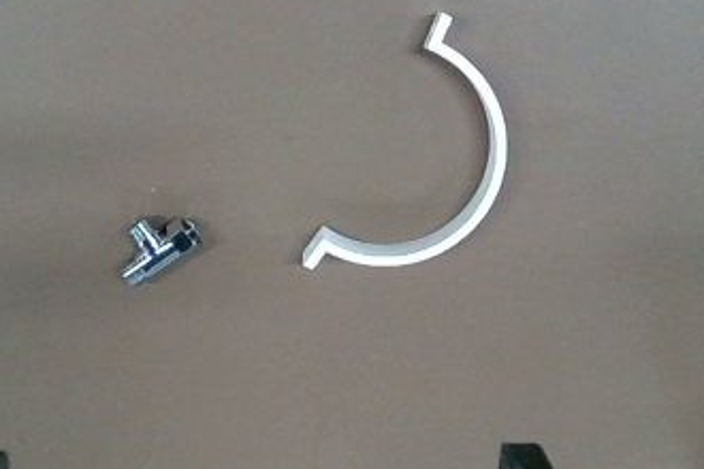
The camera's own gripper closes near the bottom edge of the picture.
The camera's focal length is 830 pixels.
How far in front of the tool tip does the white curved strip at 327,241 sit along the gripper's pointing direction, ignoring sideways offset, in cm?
40.6 centimeters
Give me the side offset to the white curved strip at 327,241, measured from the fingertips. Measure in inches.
right 0.8 inches
